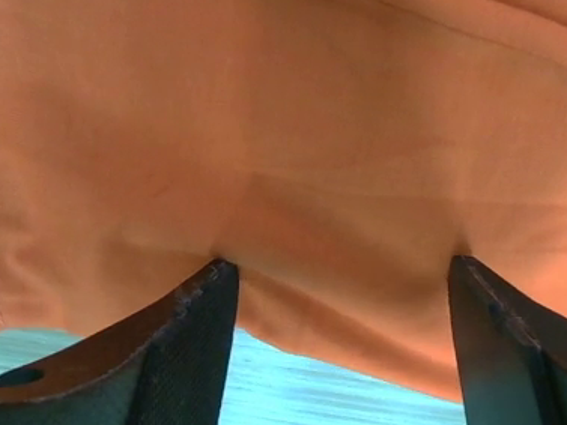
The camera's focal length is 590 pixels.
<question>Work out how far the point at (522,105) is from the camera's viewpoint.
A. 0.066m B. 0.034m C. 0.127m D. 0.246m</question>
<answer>C</answer>
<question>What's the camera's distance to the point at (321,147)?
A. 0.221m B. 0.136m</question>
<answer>B</answer>
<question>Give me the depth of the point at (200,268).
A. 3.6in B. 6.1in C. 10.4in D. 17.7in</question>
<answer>B</answer>
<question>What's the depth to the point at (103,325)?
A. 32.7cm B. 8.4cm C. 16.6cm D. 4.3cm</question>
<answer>C</answer>
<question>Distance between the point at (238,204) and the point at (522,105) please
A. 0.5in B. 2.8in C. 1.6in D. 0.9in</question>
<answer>B</answer>
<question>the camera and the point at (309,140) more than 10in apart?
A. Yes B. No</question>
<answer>B</answer>
